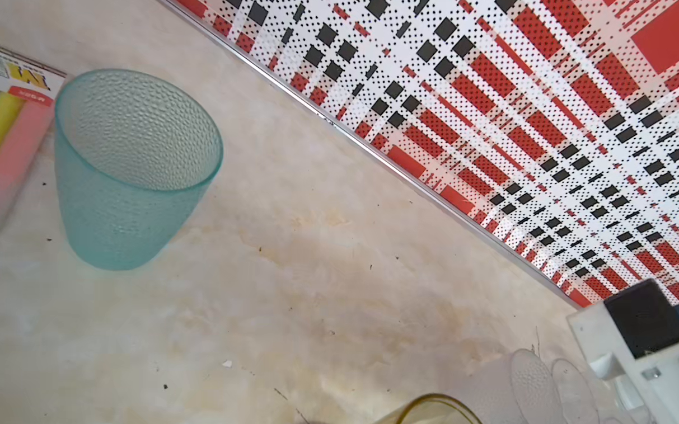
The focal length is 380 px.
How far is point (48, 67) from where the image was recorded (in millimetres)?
325

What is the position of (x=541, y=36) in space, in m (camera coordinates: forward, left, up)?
(0.441, -0.244, 0.197)

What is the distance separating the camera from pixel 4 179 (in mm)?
275

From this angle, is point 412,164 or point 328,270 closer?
point 328,270

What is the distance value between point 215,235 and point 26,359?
14.4 centimetres

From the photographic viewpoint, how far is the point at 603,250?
64.8 cm

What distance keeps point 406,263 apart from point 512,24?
11.67 inches

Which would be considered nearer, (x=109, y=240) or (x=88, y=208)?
(x=88, y=208)

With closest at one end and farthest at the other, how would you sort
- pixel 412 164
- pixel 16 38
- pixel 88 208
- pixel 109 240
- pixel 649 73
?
pixel 88 208, pixel 109 240, pixel 16 38, pixel 649 73, pixel 412 164

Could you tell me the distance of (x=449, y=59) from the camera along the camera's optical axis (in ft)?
1.596

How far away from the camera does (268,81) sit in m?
0.495

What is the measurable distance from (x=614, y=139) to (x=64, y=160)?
2.008 ft

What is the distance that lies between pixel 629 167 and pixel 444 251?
31.1 centimetres

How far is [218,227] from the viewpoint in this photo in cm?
35.4

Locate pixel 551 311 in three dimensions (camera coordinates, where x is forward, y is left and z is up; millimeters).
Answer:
(609, -370, -163)

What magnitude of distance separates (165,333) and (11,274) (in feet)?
0.308

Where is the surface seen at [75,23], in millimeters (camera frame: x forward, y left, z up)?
(385, 234, 157)

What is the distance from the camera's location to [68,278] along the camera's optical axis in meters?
0.274

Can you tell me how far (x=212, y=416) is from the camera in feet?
0.894

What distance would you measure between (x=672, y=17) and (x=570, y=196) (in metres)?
0.266

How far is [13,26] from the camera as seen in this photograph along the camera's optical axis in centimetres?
35.1

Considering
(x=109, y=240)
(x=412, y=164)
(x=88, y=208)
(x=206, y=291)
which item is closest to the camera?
(x=88, y=208)

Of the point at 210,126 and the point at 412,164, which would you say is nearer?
the point at 210,126
